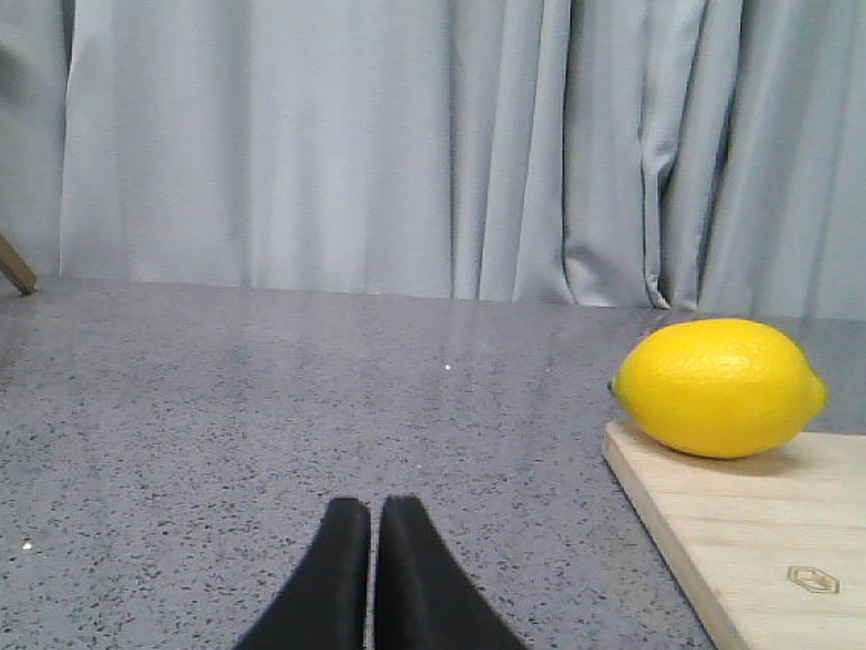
1. how much to nudge the hand left or right for the lemon
Measure in centimetres. Roughly is fine.
right by 15
2. How far forward must the end effector still travel before its fingertips come level with the lemon (centimetres)? Roughly is fine. Leave out the unit.
21
